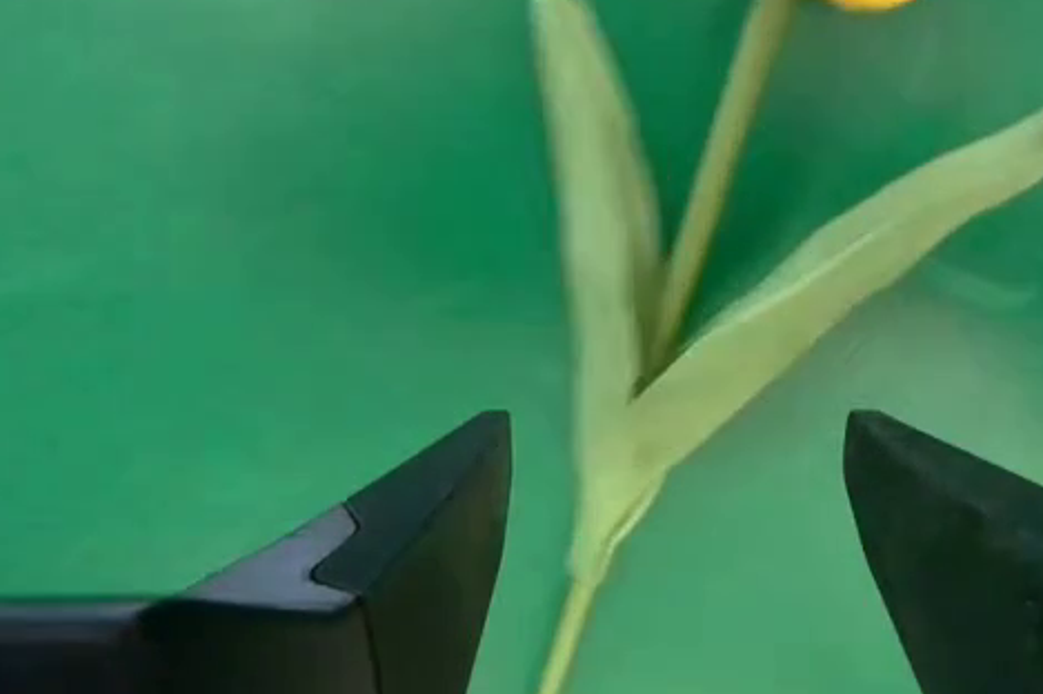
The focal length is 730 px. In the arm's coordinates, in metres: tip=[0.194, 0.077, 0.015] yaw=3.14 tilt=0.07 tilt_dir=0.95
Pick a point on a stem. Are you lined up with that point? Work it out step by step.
Stem: pixel (697, 223)
Going straight down, the gripper lands at: (696, 421)
Error right in the image ≈ -0.001 m
Error up in the image ≈ 0.029 m
Image right, in the arm's axes = (cos(yaw), sin(yaw)) = (cos(3.14), sin(3.14)) = (-1.000, 0.002)
Image up, in the arm's axes = (-sin(yaw), cos(yaw)) = (-0.002, -1.000)
Move = error right × image right + error up × image up = -0.001 × (-1.000, 0.002) + 0.029 × (-0.002, -1.000) = (0.001, -0.029) m
Goal = tip + move = (0.194, 0.077) + (0.001, -0.029) = (0.195, 0.048) m
Distance to move = √(0.001² + (-0.029)²) = 0.029 m
Lined up (within 0.02 m)? 0.029 ≥ 0.02, so no
